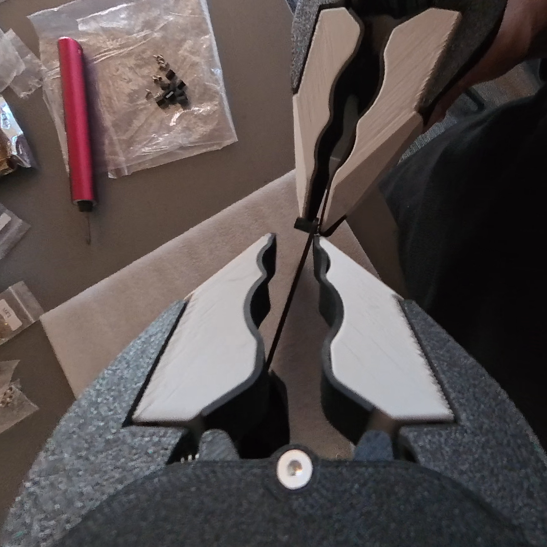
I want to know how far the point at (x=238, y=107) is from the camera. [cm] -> ~29 centimetres
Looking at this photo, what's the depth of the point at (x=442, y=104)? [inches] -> ~6 inches
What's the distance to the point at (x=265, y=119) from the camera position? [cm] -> ~29 centimetres
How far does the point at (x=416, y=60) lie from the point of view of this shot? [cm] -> ~12 centimetres
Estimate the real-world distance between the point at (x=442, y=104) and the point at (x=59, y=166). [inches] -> ~13 inches
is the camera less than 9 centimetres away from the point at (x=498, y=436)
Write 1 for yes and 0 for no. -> 1
